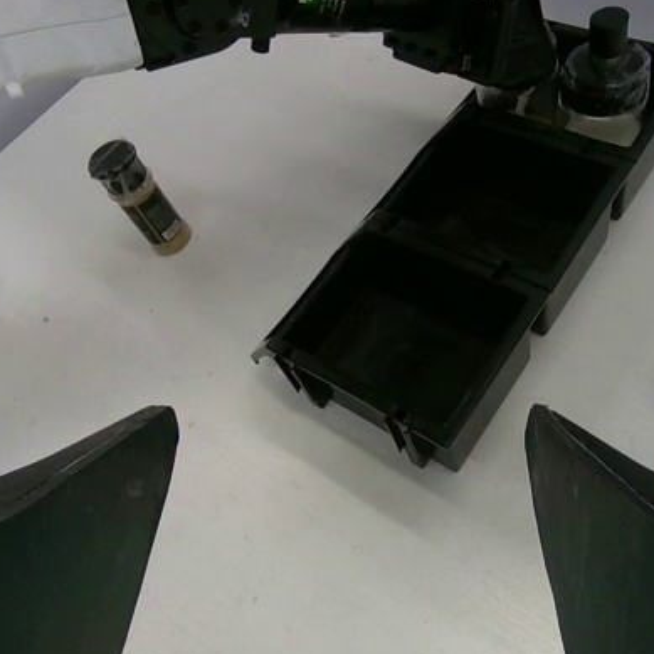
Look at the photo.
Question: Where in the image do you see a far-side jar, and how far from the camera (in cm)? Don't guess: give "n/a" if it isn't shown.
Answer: (x=140, y=194), 54.2 cm

